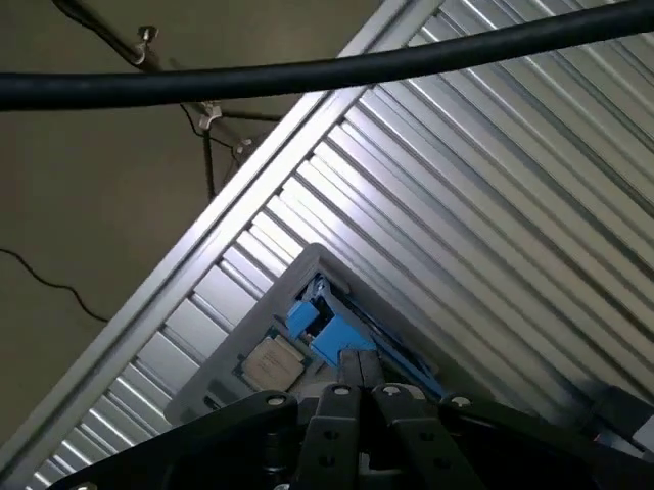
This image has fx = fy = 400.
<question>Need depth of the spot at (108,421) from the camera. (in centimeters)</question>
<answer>36.0 centimeters.</answer>
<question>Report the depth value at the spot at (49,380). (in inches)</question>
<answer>47.2 inches, roughly.</answer>
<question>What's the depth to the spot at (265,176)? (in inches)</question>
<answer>13.6 inches, roughly.</answer>
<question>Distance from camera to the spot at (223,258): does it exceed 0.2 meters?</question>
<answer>Yep</answer>
